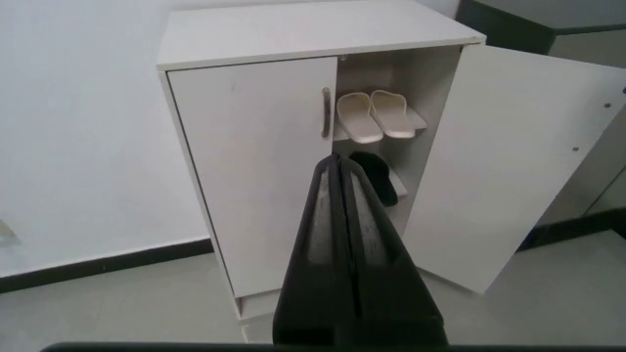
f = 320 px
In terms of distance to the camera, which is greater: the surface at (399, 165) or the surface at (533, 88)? the surface at (399, 165)
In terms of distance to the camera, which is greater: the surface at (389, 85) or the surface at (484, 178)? the surface at (389, 85)
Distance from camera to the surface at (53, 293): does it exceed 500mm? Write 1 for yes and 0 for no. 1
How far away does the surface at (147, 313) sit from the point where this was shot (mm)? ~1008mm
